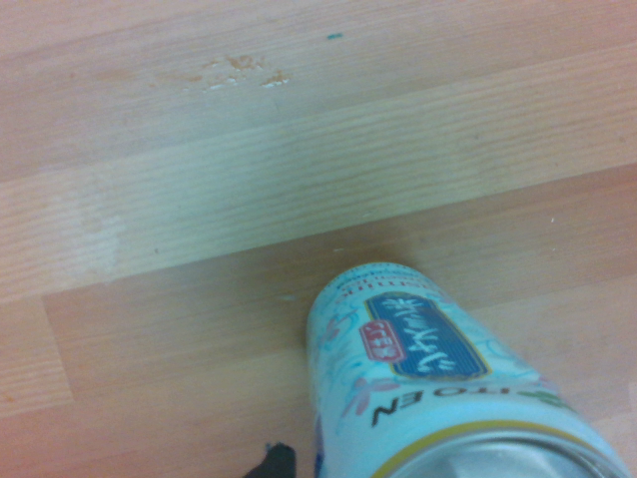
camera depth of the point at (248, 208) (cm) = 22.9
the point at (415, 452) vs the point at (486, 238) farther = point at (486, 238)
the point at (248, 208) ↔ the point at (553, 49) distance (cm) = 12.8
